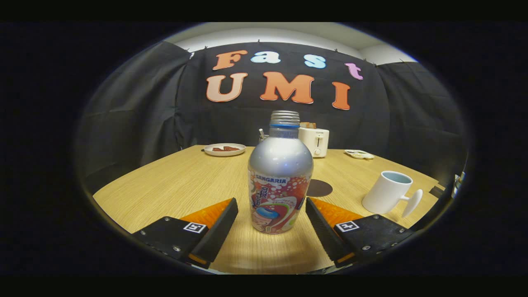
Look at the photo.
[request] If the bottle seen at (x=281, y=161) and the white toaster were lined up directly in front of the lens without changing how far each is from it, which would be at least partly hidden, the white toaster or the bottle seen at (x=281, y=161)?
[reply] The white toaster.
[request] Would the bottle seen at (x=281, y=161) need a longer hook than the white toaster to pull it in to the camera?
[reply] No.
